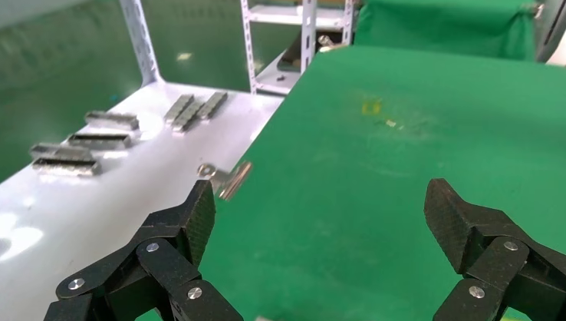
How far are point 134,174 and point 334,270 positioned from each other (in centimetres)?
47.6

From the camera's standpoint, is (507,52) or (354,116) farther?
(507,52)

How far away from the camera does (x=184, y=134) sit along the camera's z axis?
765mm

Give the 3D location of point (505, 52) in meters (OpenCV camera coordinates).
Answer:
(0.803, -0.389, 1.171)

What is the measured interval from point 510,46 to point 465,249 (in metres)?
1.343

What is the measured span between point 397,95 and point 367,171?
0.235 m

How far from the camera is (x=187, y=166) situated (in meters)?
0.676

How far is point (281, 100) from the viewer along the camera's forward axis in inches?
34.27

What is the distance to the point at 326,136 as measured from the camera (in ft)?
1.757

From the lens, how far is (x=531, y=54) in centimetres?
111.6

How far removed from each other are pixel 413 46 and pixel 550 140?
868 millimetres

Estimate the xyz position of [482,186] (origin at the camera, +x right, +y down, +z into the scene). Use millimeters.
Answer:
(270, 35, 437)

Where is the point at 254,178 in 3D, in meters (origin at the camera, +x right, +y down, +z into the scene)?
(-0.039, 0.025, 0.463)

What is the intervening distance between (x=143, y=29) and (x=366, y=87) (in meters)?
0.617

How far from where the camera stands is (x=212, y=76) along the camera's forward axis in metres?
2.686

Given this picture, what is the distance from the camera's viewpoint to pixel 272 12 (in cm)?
148.8

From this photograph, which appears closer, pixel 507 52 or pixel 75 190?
pixel 75 190

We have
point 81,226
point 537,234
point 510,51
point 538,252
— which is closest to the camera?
point 538,252

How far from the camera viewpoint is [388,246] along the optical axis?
1.212 ft

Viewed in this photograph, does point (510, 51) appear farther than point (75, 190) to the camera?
Yes

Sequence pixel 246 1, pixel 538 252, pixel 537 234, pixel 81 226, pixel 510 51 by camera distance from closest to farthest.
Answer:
1. pixel 538 252
2. pixel 537 234
3. pixel 81 226
4. pixel 510 51
5. pixel 246 1

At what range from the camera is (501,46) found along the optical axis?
1.181 meters

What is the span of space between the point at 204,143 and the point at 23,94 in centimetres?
243.9
